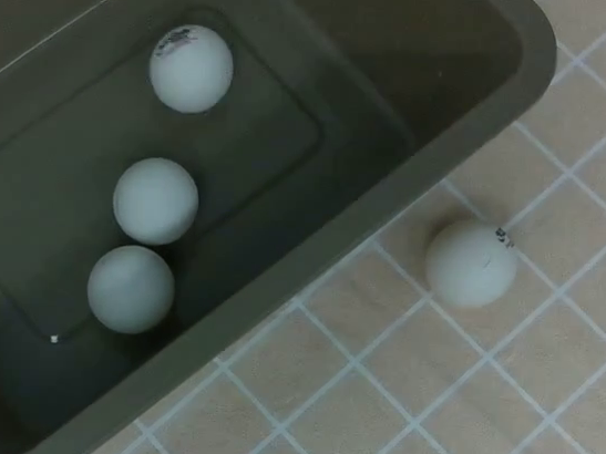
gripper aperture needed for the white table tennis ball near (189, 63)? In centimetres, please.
4.0
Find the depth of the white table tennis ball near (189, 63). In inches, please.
18.0
